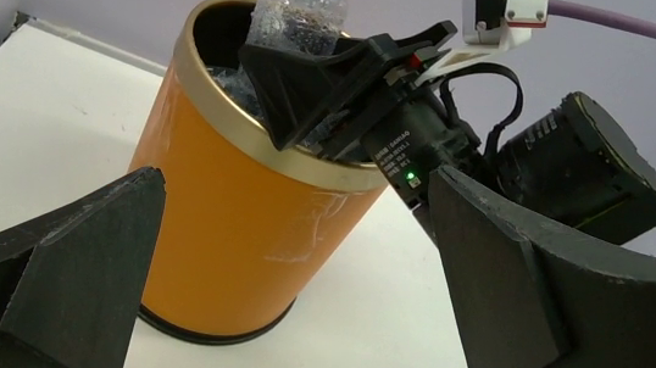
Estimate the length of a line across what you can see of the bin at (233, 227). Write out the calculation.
True span ≈ 22.7 cm
Edge pixels: (157, 95), (298, 293)
Span in pixels = √((298 - 157)² + (293 - 95)²) = 243 px
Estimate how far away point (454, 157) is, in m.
0.28
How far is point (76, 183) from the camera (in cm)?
52.3
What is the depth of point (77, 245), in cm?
9.7
